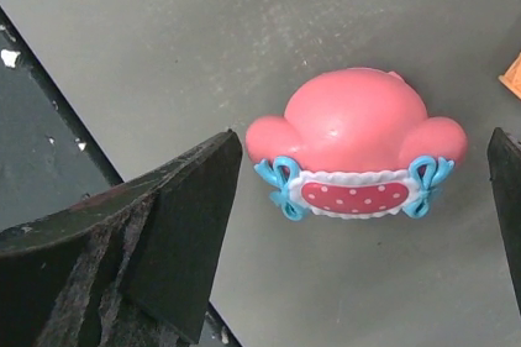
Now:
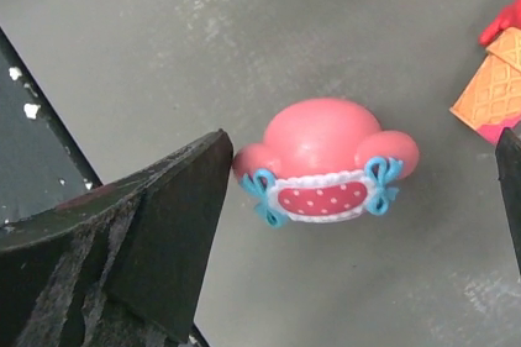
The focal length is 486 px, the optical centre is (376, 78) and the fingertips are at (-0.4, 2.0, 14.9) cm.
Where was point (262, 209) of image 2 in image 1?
[280, 197]
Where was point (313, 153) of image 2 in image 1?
[345, 144]
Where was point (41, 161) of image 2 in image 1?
[25, 116]
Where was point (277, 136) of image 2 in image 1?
[301, 117]
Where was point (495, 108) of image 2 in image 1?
out of view
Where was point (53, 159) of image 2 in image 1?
[39, 115]
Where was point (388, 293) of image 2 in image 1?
[415, 272]
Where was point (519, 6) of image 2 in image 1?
out of view
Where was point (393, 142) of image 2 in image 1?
[443, 137]
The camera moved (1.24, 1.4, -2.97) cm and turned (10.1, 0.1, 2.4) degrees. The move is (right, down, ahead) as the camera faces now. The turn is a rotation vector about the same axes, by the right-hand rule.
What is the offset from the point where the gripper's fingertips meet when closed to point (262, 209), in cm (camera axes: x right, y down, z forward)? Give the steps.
In image 1: (280, 197)
Lens distortion: small
Without the rotation = (280, 197) rotated by (-10.1, -0.1, -2.4) degrees = (280, 297)
Shift in y = 297 − 209 = 88 px
Pixels from centre = 297 − 78 = 219 px
Depth = (focal length × move down − pixels from centre × move ahead) / shift = (486 × 1.4 − 219 × (-2.97)) / 88 = (680.4 − (-650.43)) / 88 = 1330.83 / 88 = 15.1 cm
Right of the camera = (x − centre x) × depth / focal length = (262 − 376) × 15.1 / 486 = -3.5 cm
Down from the camera = (y − centre y) × depth / focal length = (209 − 78) × 15.1 / 486 = 4.1 cm
Offset = (right, down, depth) − fingertips = (-3.5, 4.1, 15.1) − (-0.4, 2.0, 14.9) = (-3.1, 2.1, 0.2) cm
Between the fingers? maybe
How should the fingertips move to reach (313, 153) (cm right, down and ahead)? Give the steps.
In image 1: (345, 144)
Lens distortion: small
Without the rotation = (345, 144) rotated by (-10.1, -0.1, -2.4) degrees = (348, 236)
Shift in y = 236 − 153 = 83 px
Pixels from centre = 236 − 78 = 158 px
Depth = (focal length × move down − pixels from centre × move ahead) / shift = (486 × 1.4 − 158 × (-2.97)) / 83 = (680.4 − (-469.26)) / 83 = 1149.66 / 83 = 13.9 cm
Right of the camera = (x − centre x) × depth / focal length = (313 − 376) × 13.9 / 486 = -1.8 cm
Down from the camera = (y − centre y) × depth / focal length = (153 − 78) × 13.9 / 486 = 2.1 cm
Offset = (right, down, depth) − fingertips = (-1.8, 2.1, 13.9) − (-0.4, 2.0, 14.9) = (-1.4, 0.1, -1.0) cm
Between the fingers? yes
